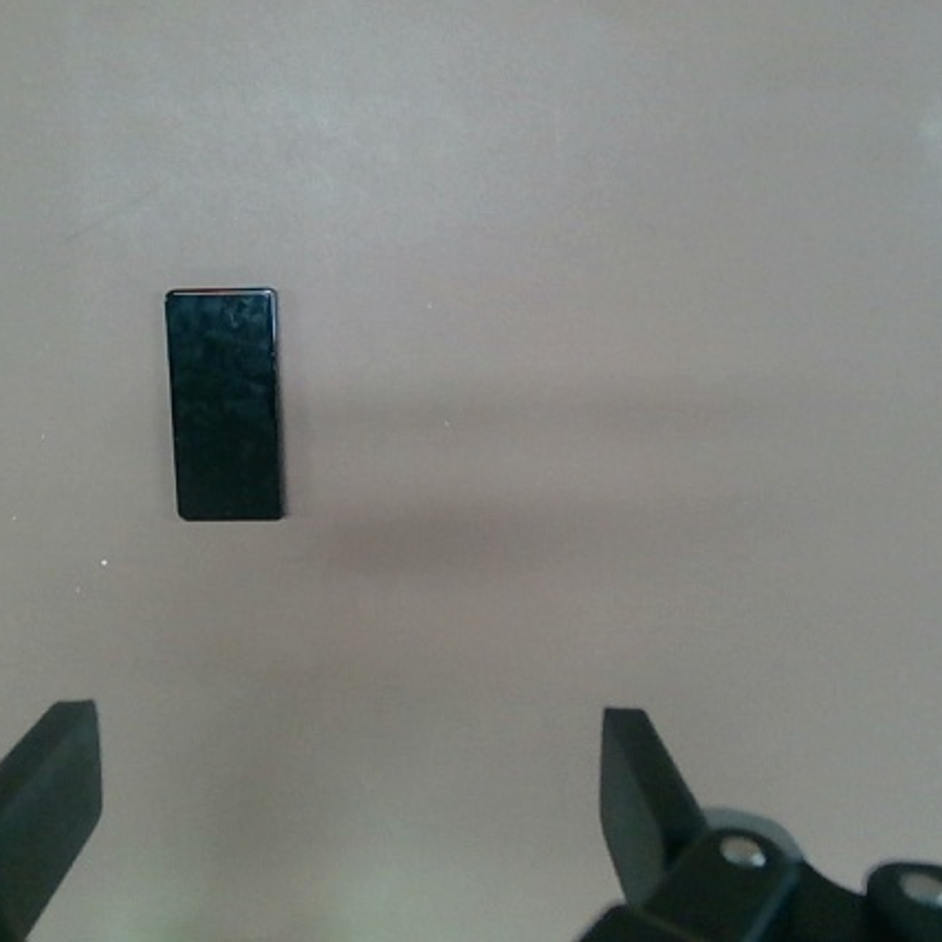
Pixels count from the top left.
Query: Lining up with the phone @ [232, 406] — what's the left/right and up/down move for the gripper?
Result: Roughly 10.9 cm left and 1.9 cm up.
Query: What is the depth gap between the gripper fingertips and the phone @ [232, 406], along the approach direction only?
Result: I'd say 41.9 cm.
